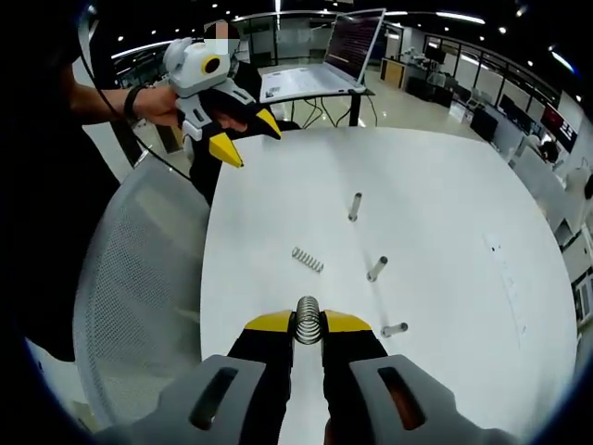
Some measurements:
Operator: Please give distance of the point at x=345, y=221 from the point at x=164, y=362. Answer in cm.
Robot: 37.8 centimetres
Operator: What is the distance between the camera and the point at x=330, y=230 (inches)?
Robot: 12.7 inches
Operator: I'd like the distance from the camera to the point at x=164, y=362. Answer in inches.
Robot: 7.0 inches
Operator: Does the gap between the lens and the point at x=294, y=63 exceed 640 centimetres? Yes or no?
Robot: No
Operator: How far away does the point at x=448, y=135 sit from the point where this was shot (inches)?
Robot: 22.4 inches
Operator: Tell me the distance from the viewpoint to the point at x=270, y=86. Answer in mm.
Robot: 439 millimetres
